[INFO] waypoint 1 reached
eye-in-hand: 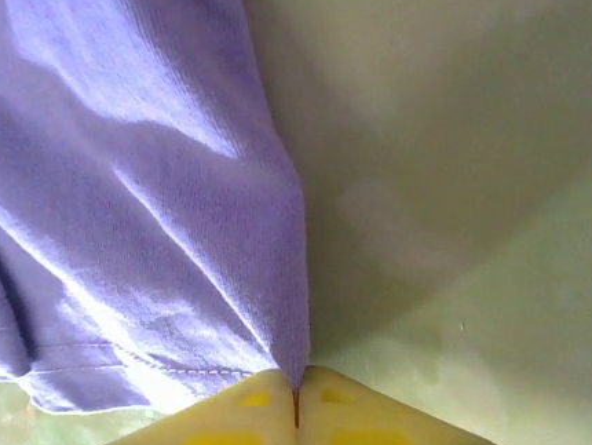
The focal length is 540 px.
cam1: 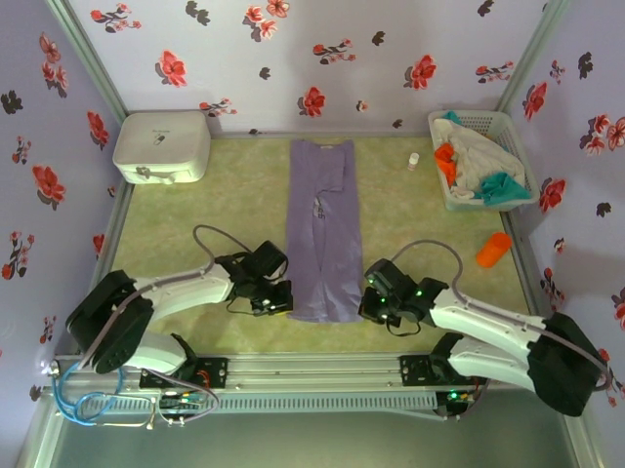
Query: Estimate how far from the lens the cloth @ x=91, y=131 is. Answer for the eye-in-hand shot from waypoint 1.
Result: 109 mm
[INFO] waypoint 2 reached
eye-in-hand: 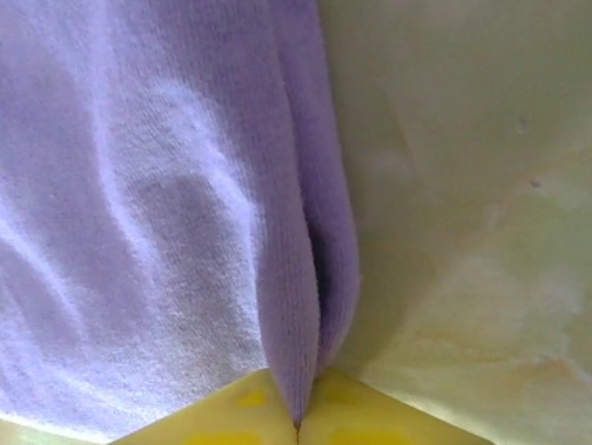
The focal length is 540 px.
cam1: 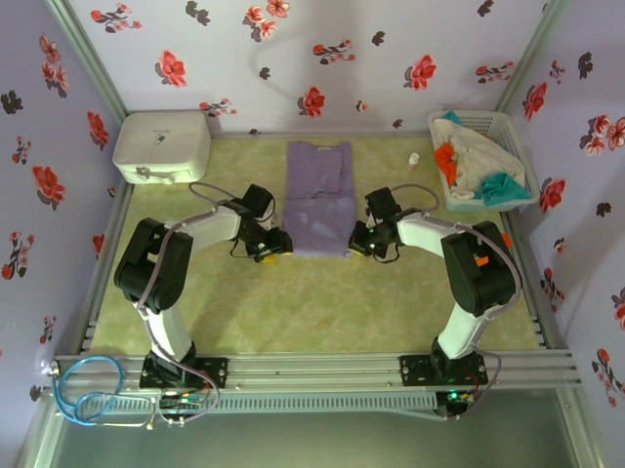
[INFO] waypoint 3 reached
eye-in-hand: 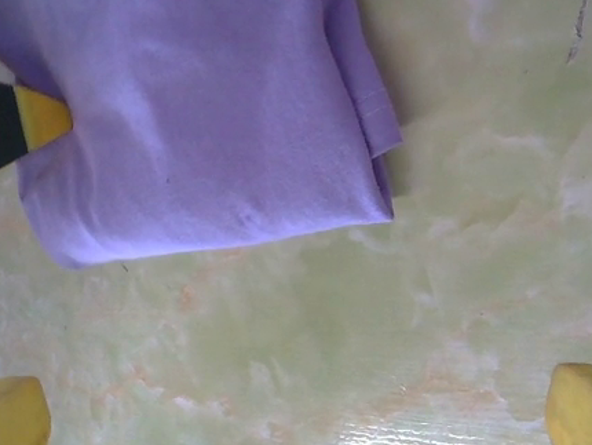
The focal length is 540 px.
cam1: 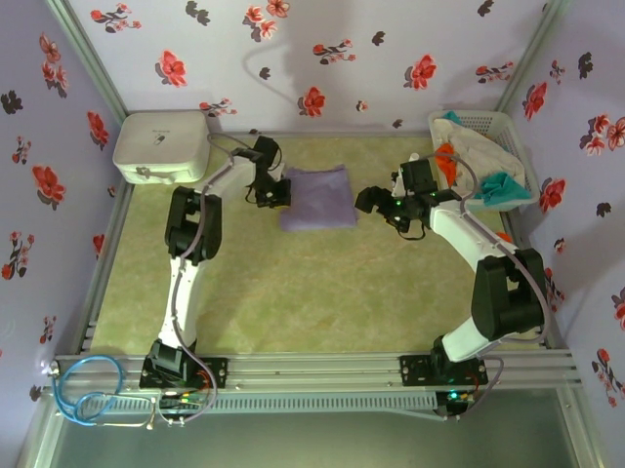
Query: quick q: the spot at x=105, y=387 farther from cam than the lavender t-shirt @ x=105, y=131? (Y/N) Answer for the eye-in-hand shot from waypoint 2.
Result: Y
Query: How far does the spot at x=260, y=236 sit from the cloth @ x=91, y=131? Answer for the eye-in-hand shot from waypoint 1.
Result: 43 mm
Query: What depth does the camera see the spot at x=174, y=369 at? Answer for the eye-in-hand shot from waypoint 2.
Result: 121 mm
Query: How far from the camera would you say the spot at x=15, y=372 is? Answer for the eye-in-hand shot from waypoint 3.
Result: 392 mm
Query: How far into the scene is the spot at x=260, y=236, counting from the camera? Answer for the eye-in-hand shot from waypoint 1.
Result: 98 mm
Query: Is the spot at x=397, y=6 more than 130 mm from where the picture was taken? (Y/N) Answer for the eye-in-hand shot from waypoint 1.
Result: N
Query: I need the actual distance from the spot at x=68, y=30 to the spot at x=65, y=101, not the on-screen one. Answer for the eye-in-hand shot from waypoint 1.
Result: 16 mm
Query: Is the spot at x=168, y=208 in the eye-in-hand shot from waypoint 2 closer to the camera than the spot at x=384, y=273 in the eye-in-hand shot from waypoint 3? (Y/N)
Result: Y
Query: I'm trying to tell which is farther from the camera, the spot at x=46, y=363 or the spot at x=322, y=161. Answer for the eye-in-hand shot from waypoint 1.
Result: the spot at x=46, y=363
